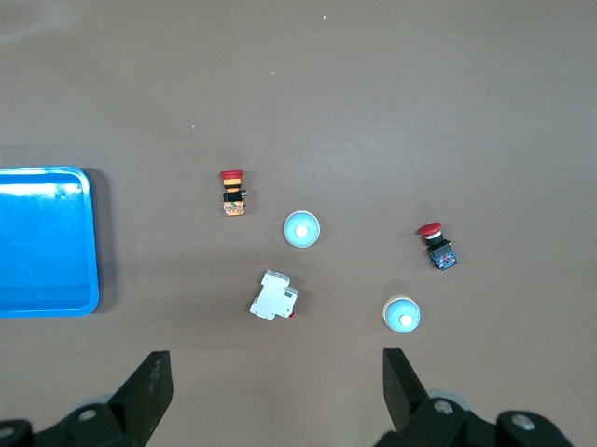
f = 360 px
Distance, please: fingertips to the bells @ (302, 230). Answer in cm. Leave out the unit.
44.4

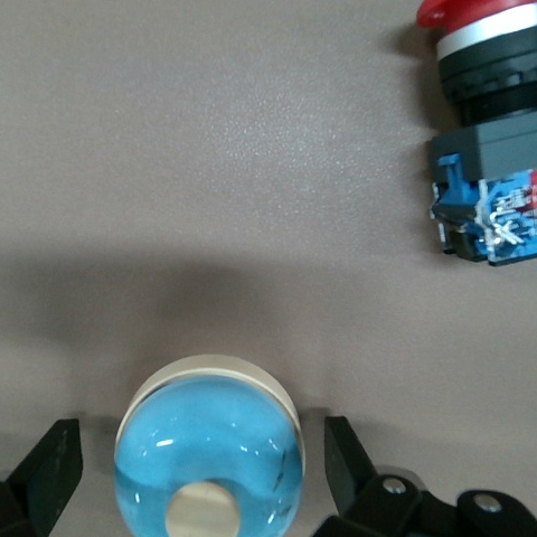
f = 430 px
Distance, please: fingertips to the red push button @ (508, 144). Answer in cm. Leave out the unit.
13.5

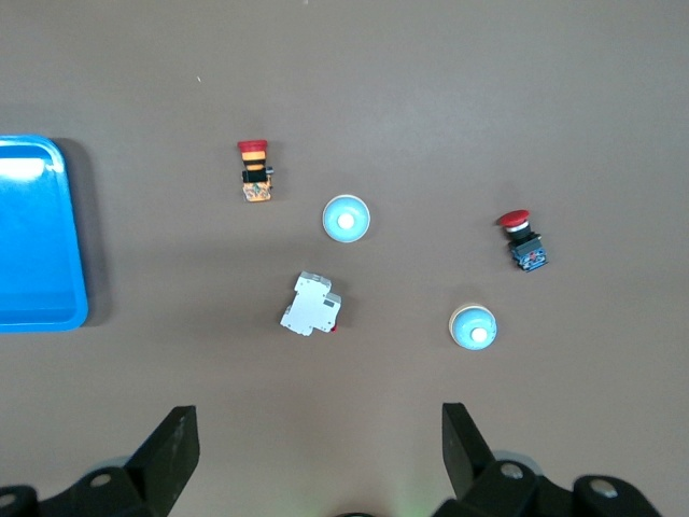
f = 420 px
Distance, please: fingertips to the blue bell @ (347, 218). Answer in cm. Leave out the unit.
38.4

